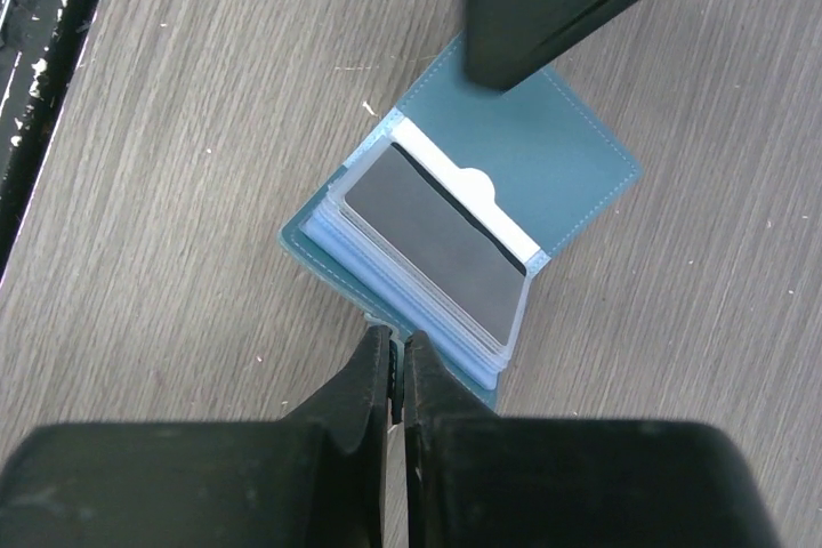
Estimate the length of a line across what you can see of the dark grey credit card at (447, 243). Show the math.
True span ≈ 8.5 cm
Endpoints: (367, 170), (518, 307)
Span in the image = √((518 - 367)² + (307 - 170)²) = 204 px
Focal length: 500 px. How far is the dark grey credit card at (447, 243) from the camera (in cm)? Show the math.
Distance from the camera = focal length · true span / span in the image = 500 · 8.5 / 204 = 20.8 cm
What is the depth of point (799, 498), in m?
0.294
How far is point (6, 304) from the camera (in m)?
0.198
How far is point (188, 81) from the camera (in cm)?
20.6
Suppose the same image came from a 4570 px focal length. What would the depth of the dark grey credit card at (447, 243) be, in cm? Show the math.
Distance from the camera = focal length · true span / span in the image = 4570 · 8.5 / 204 = 190.4 cm
